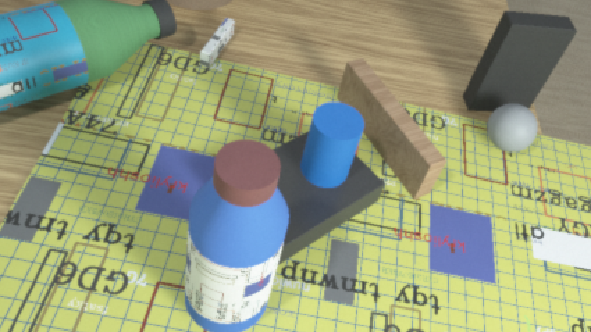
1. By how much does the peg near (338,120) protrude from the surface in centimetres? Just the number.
5
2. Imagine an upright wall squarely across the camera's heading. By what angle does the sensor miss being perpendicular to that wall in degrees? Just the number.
40
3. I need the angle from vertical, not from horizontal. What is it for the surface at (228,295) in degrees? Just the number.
0
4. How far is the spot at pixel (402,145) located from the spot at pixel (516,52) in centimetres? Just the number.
13
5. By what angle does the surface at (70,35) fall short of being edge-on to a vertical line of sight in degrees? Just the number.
52
